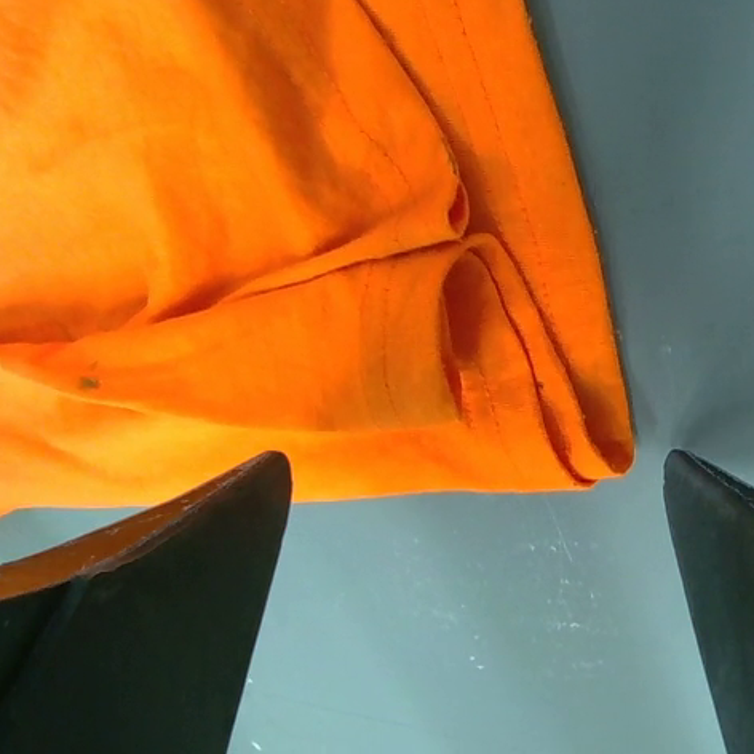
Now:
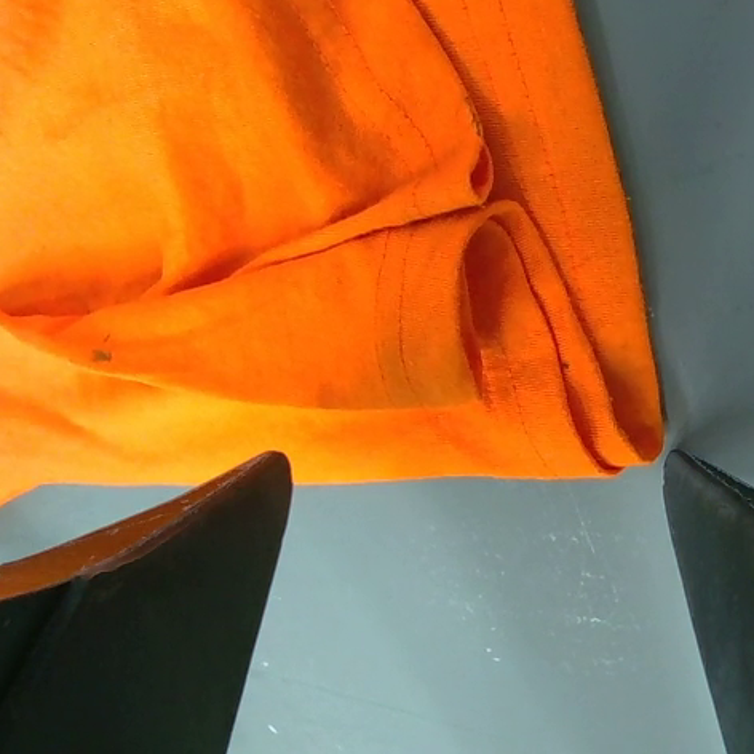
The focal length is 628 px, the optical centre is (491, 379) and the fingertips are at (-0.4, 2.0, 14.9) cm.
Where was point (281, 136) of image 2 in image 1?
[266, 174]
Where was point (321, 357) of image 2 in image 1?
[307, 381]
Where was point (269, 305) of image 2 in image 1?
[255, 333]
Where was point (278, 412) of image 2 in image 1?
[263, 435]
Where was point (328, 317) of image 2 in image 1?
[313, 343]
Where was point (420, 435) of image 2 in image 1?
[403, 453]
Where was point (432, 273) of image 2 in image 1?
[413, 303]
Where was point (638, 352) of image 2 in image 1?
[607, 371]
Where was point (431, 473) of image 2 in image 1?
[414, 489]
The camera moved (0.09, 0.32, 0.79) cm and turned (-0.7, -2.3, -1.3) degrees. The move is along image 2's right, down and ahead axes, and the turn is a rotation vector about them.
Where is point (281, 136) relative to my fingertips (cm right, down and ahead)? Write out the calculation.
Match in image 1: (266, 174)
Lens distortion: small
Without the rotation = (266, 174) rotated by (0.7, 2.3, 1.3) degrees = (298, 164)
Parallax in y = 164 - 136 = 28 px
Pixels from centre = 164 - 379 = -215 px
Depth = (focal length · move down - pixels from centre · move ahead) / parallax = (628 · 0.32 - (-215) · 0.79) / 28 = (200.96 - (-169.85)) / 28 = 370.81 / 28 = 13.2 cm
Right of the camera = (x - centre x) · depth / focal length = (281 - 491) · 13.2 / 628 = -4.4 cm
Down from the camera = (y - centre y) · depth / focal length = (136 - 379) · 13.2 / 628 = -5.1 cm
From the fingertips = (right, down, depth) - fingertips = (-4.4, -5.1, 13.2) - (-0.4, 2.0, 14.9) = (-4.0, -7.1, -1.7) cm
Is that point where the fingertips would close? no
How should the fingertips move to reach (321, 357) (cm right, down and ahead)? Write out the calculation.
Match in image 1: (307, 381)
Lens distortion: small
Without the rotation = (307, 381) rotated by (0.7, 2.3, 1.3) degrees = (334, 370)
Parallax in x = 334 - 321 = 13 px
Pixels from centre = 334 - 491 = -157 px
Depth = (focal length · move right - pixels from centre · move ahead) / parallax = (628 · 0.09 - (-157) · 0.79) / 13 = (56.52 - (-124.03)) / 13 = 180.55 / 13 = 13.9 cm
Right of the camera = (x - centre x) · depth / focal length = (321 - 491) · 13.9 / 628 = -3.8 cm
Down from the camera = (y - centre y) · depth / focal length = (357 - 379) · 13.9 / 628 = -0.5 cm
From the fingertips = (right, down, depth) - fingertips = (-3.8, -0.5, 13.9) - (-0.4, 2.0, 14.9) = (-3.4, -2.5, -1.0) cm
Is that point where the fingertips would close? no
